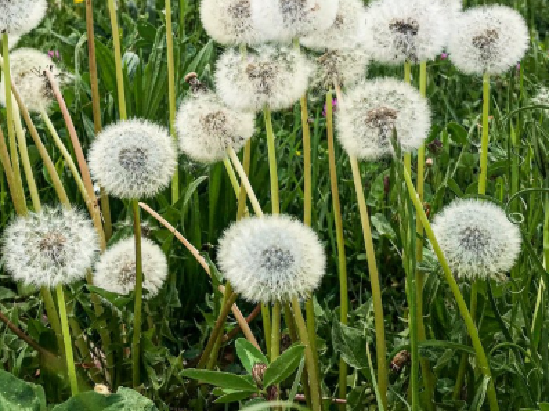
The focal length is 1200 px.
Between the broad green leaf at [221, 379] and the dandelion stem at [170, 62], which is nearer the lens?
broad green leaf
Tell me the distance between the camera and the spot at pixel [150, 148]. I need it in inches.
23.4
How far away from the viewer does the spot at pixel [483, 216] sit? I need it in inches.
22.3
